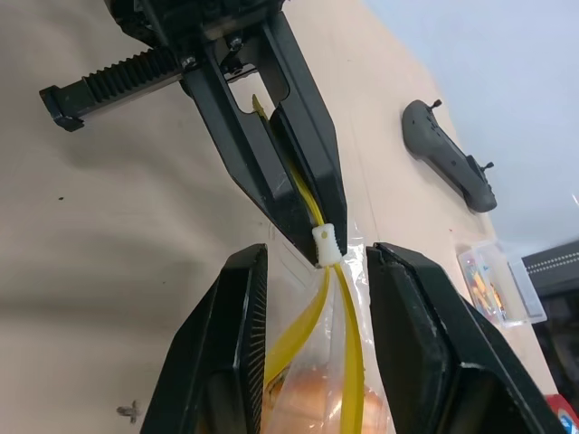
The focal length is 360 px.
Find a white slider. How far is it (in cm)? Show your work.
Location: (327, 242)
Edge pixels: (323, 224), (331, 265)
Size in pixels = √((331 - 323)² + (265 - 224)²) = 42 px
Real size ≈ 1.3 cm
Depth = focal length · real size / size in pixels = 360 · 1.3 / 42 = 11.1 cm
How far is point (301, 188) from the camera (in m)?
0.11
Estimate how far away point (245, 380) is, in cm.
6.2
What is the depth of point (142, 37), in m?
0.14
